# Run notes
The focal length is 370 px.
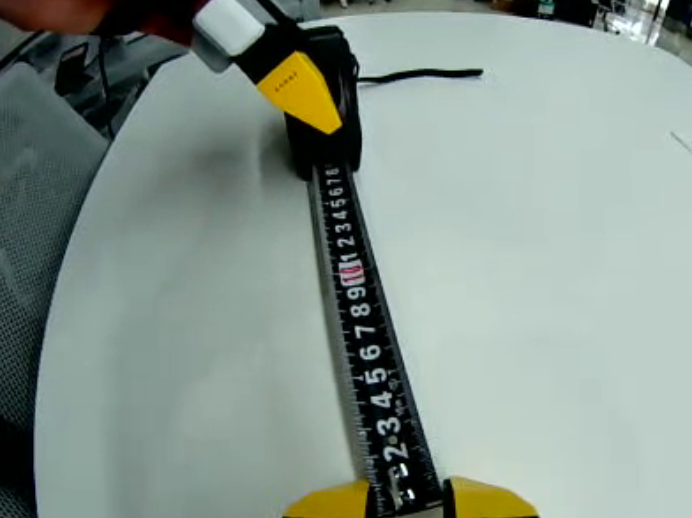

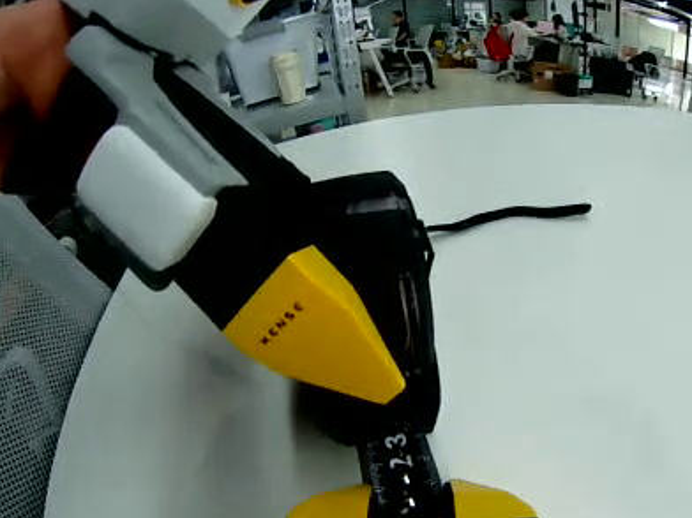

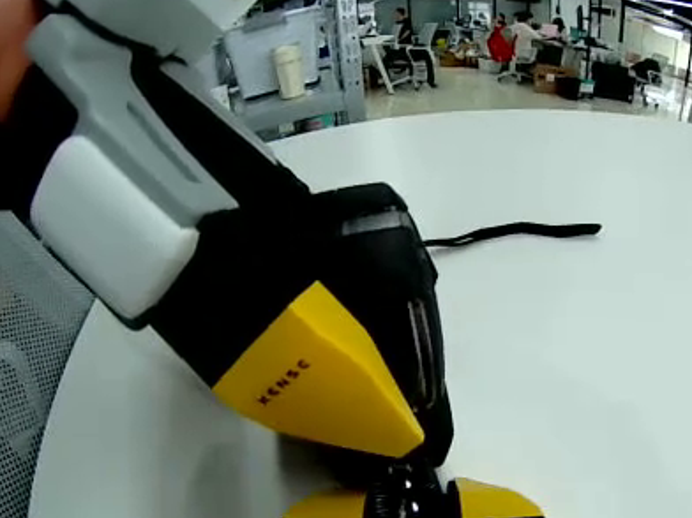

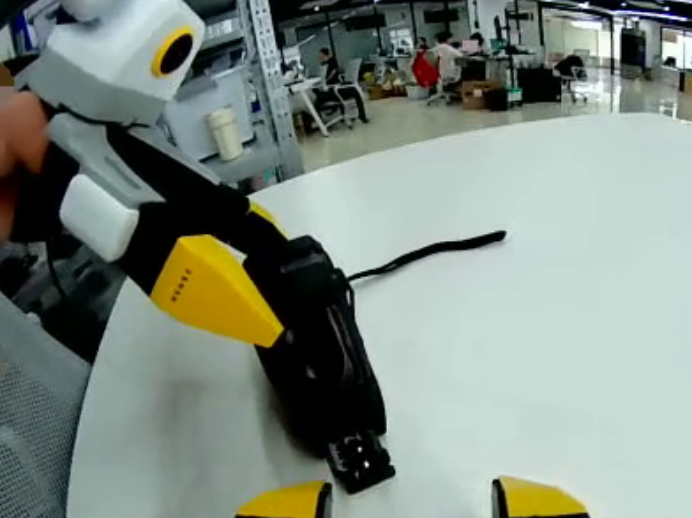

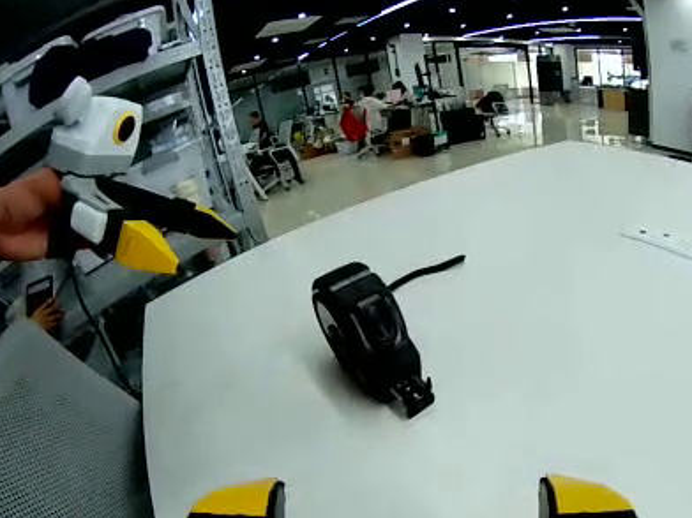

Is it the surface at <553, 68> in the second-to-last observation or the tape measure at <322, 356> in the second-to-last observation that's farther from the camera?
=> surface at <553, 68> in the second-to-last observation
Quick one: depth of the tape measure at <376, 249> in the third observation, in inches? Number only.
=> 3.8
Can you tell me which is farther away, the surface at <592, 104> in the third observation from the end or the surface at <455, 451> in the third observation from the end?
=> surface at <592, 104> in the third observation from the end
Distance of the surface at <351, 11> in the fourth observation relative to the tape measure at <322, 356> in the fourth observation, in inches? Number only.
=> 264.2
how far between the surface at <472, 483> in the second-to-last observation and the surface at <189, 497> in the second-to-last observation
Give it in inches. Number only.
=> 5.8
